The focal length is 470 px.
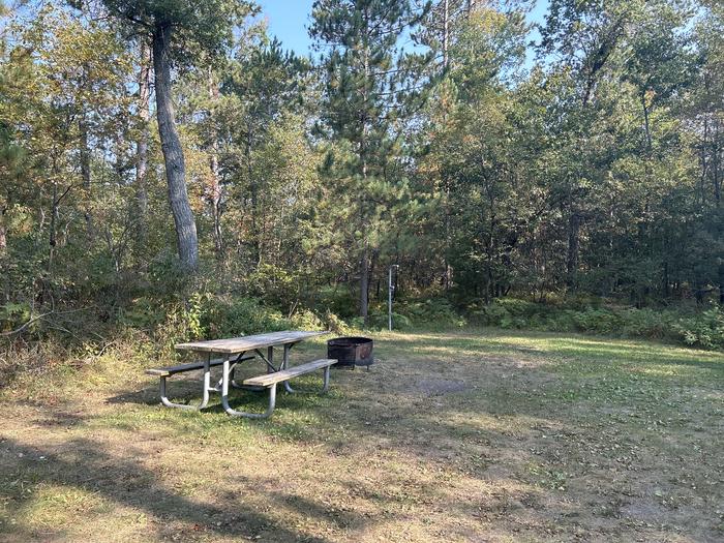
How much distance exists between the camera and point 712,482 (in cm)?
325

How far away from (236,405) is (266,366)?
81.3 inches

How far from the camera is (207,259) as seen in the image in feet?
37.3

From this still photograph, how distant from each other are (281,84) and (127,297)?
1098 centimetres

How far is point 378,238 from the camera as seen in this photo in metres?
12.4

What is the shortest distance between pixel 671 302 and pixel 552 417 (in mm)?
11172

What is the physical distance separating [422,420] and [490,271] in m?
10.4

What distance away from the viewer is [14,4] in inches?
275

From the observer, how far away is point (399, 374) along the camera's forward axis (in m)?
6.59

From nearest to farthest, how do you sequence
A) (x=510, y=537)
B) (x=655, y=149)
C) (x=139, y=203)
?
(x=510, y=537)
(x=139, y=203)
(x=655, y=149)

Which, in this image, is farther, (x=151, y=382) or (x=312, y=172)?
(x=312, y=172)

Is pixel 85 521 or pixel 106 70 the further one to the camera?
pixel 106 70

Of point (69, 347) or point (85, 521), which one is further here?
point (69, 347)

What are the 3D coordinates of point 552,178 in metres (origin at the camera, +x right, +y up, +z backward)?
(5.50, 2.68, -13.53)

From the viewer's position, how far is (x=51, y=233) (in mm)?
6980

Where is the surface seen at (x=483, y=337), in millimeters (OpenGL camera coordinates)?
(2774, -1511, -10719)

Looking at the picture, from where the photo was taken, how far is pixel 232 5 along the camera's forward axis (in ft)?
28.8

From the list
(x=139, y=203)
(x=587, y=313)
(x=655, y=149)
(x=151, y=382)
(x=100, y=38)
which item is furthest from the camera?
(x=655, y=149)

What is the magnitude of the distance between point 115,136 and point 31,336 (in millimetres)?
3932

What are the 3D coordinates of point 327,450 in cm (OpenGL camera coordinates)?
(-28, -143, -375)

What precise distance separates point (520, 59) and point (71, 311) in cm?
1978

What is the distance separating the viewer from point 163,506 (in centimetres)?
282

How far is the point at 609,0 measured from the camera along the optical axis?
15.4 metres
